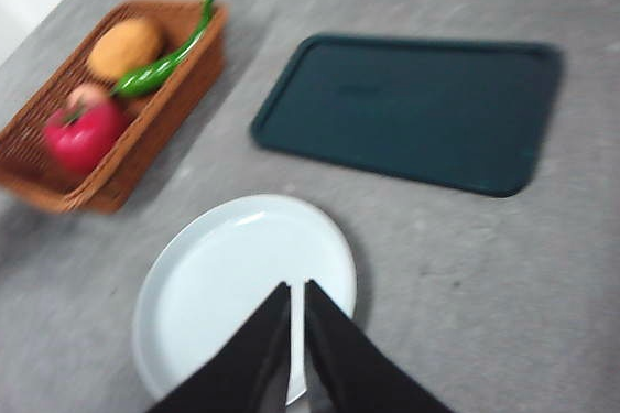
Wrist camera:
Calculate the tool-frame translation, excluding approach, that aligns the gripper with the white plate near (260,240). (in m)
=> 0.030 left, then 0.134 down
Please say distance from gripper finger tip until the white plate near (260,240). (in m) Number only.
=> 0.308
